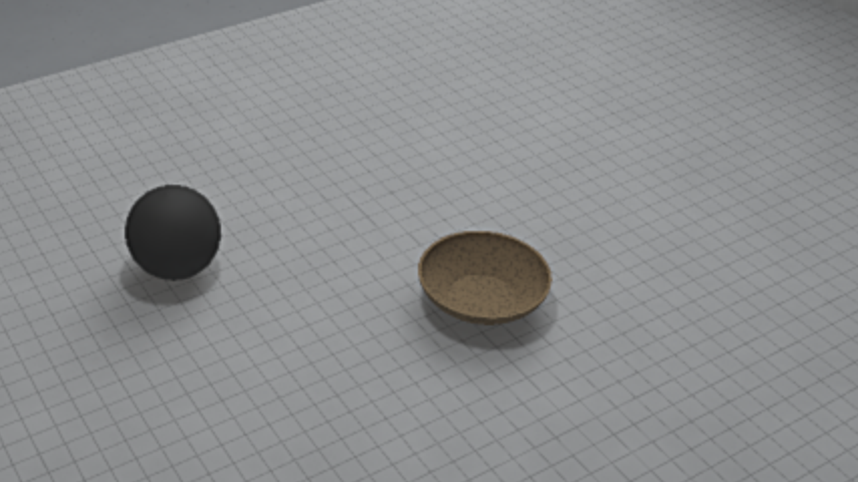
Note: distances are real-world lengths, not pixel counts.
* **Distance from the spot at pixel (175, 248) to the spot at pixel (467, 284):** 8 inches
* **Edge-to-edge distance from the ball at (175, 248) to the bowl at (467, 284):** 5 inches
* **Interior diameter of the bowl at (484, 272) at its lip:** 3 inches
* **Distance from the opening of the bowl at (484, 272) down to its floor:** 1 inch
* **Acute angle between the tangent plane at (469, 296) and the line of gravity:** 90 degrees
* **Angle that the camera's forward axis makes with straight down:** 51 degrees
